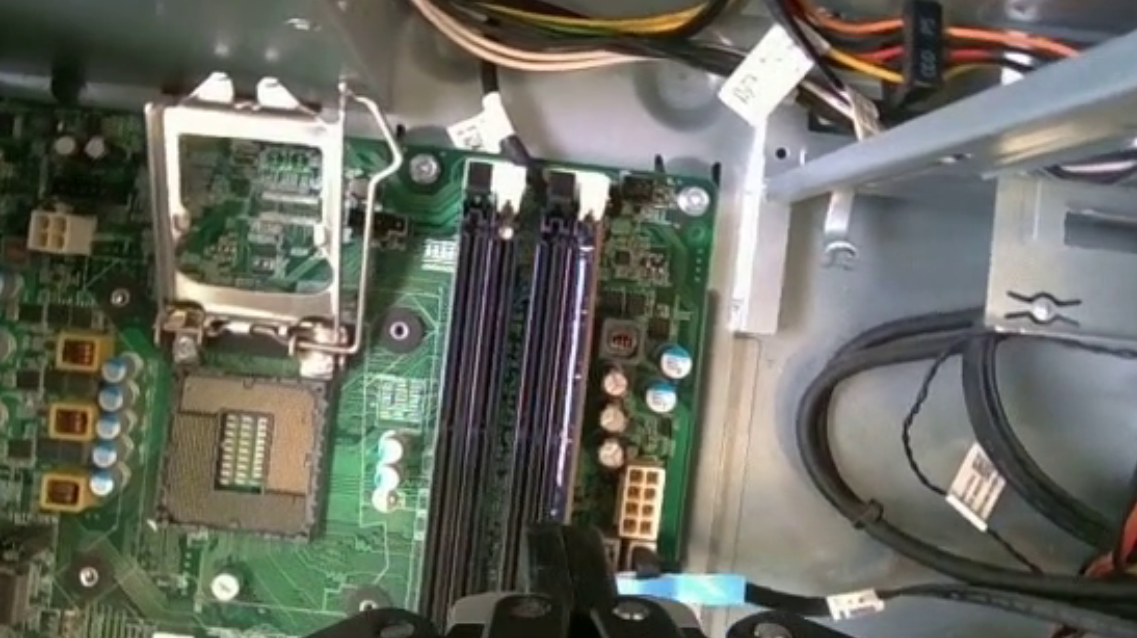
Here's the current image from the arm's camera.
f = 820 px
Check whether the width of the CPU socket is under 2 inches. Return a boolean.
True
